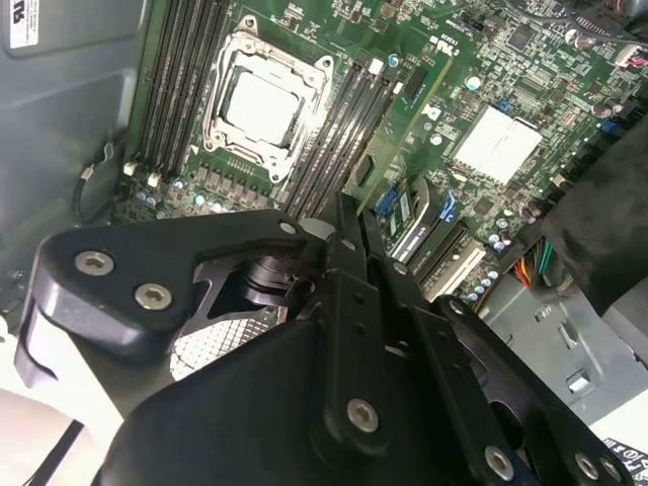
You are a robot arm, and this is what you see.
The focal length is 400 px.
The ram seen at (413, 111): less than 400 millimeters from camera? Yes.
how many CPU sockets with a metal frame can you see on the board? There is one CPU socket with a metal frame.
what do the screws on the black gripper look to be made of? They look like metal.
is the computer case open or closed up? It's open, with the circuit board exposed.
